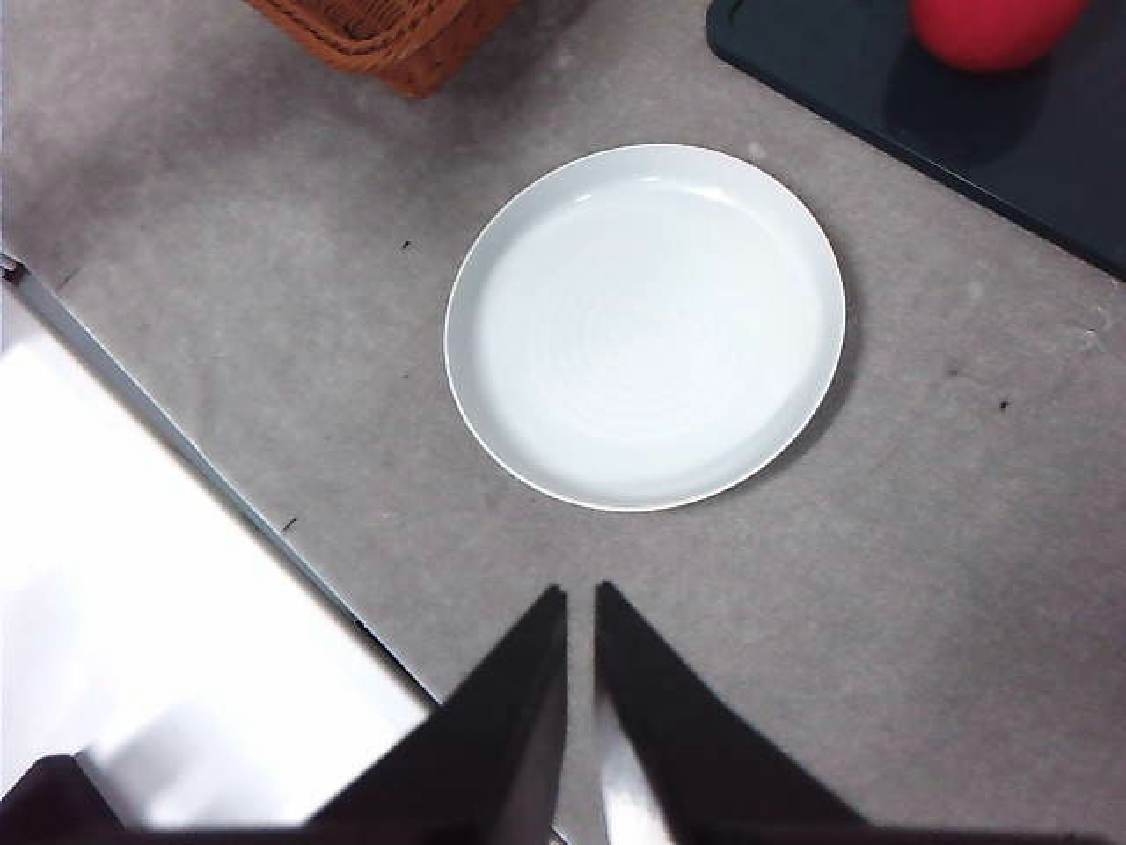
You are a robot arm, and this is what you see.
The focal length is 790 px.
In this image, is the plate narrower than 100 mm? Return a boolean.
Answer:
False
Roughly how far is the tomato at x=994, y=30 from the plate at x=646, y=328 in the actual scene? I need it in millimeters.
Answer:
195
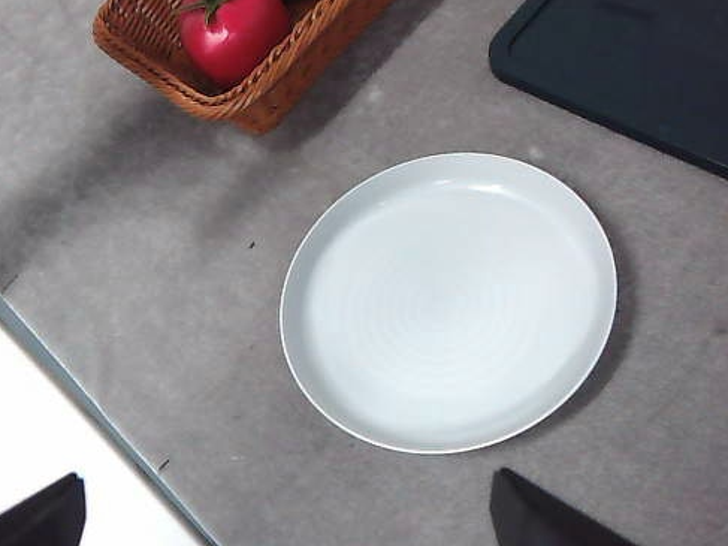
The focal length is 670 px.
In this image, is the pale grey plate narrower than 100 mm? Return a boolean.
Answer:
False
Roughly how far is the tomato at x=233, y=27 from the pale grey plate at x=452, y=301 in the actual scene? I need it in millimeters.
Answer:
236
